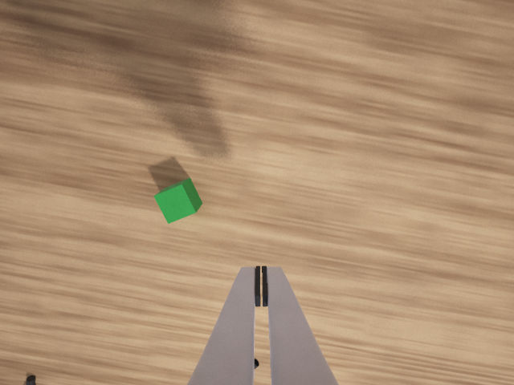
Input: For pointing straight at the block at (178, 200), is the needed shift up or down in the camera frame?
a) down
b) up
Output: b
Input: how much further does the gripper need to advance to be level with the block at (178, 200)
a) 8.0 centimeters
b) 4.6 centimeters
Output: b
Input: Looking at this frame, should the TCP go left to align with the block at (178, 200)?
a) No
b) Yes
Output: b
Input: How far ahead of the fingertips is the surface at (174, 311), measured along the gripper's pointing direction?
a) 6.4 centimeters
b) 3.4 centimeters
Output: a
